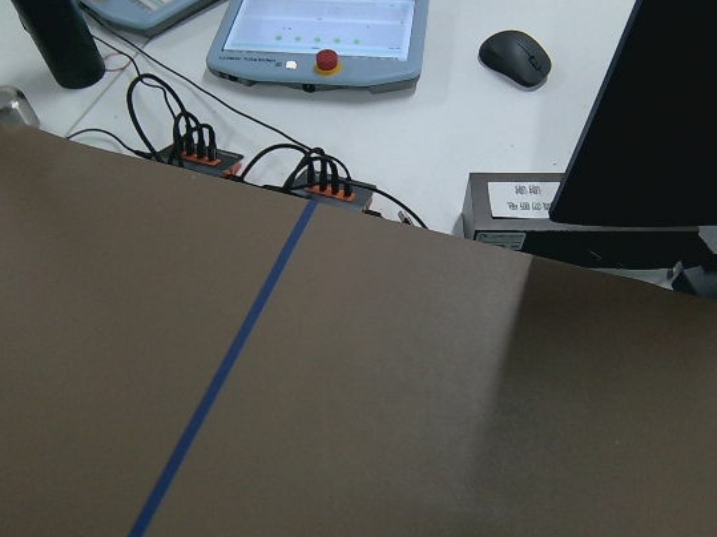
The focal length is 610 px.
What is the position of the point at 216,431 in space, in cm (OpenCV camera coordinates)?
(-11.0, 12.6, 47.7)

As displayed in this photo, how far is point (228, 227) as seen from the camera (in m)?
0.59

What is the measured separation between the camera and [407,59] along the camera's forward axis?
2.776 ft

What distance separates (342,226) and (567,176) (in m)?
0.21

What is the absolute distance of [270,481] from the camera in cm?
45.5

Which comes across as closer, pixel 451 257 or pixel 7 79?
pixel 451 257

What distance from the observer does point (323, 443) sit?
470 millimetres

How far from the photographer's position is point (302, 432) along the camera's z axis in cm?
47.5

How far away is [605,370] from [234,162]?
0.47 m

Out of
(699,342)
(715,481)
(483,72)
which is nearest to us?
(715,481)

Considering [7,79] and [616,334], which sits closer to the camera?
[616,334]

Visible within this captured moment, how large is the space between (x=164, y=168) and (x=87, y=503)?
12.98 inches

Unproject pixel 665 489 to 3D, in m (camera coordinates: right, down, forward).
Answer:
(0.224, 0.162, 0.446)

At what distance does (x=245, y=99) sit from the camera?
840 mm

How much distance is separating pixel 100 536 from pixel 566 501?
13.05 inches

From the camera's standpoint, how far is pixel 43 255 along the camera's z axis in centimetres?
57.2

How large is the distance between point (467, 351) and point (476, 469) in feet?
0.32

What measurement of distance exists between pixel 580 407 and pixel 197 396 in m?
0.30

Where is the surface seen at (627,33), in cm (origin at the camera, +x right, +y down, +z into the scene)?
(16.9, -14.8, 38.0)

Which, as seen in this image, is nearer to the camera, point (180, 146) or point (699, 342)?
point (699, 342)

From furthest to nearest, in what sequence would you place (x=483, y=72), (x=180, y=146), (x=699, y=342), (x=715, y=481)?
(x=483, y=72), (x=180, y=146), (x=699, y=342), (x=715, y=481)

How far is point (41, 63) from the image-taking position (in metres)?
0.90

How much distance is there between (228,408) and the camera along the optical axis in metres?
0.49
